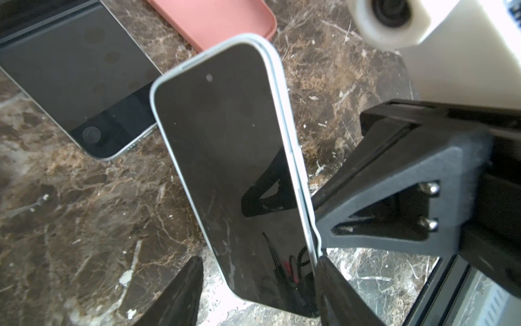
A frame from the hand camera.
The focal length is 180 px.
- Which side of the bare dark phone do I put my fingers on to slide it closer to the gripper, left or right, in the camera view?
= left
- Someone who gets it wrong says the bare dark phone is on which side of the gripper in the camera view, left or right?
= right
